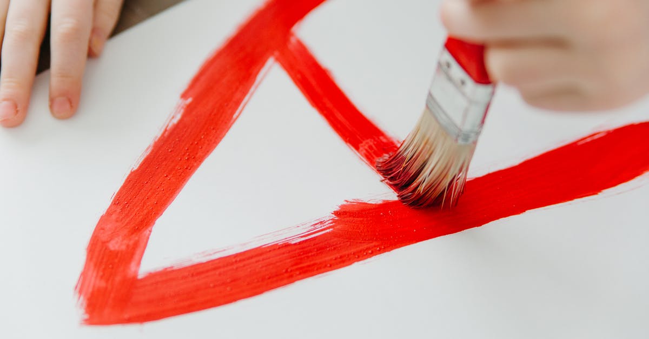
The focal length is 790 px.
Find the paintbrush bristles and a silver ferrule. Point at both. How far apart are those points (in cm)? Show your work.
Paintbrush bristles: at (428, 165), depth ~ 34.0 cm
Silver ferrule: at (458, 100), depth ~ 30.2 cm
Gap in the image plane ~ 2.5 cm
Depth gap = 34.0 - 30.2 = 3.8 cm
Total distance = sqrt(gap in the image plane**2 + depth gap**2) = sqrt(2.5**2 + 3.8**2) = 4.5 cm
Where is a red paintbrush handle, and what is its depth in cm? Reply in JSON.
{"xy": [469, 58], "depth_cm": 29.4}
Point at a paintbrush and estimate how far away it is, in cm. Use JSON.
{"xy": [442, 131], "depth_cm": 32.2}
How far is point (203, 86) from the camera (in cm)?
40.5
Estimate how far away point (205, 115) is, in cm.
39.5
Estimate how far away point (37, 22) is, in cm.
41.5
